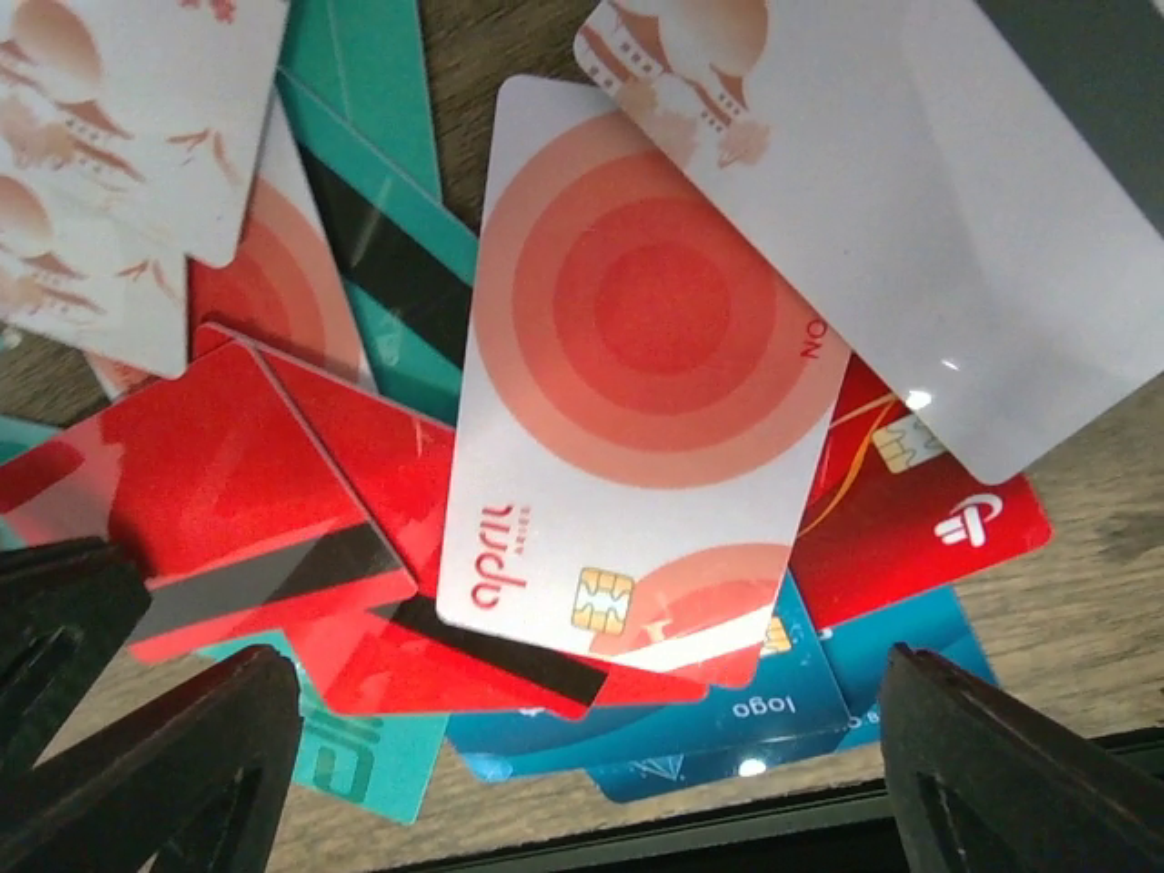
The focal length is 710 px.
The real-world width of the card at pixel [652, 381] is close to 56 mm.
